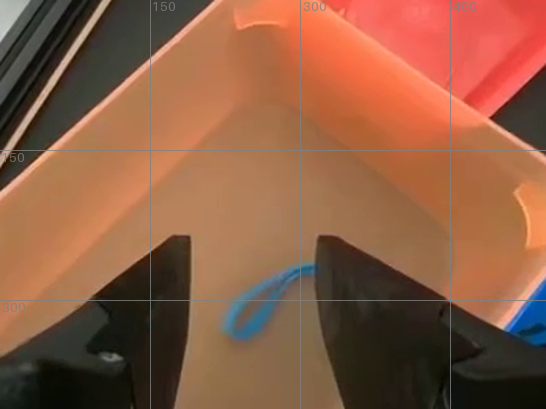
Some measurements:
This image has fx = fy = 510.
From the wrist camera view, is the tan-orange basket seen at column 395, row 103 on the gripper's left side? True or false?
false
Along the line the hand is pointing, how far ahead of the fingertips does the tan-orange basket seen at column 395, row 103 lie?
approx. 3 inches
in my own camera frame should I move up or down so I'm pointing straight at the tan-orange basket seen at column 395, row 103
up
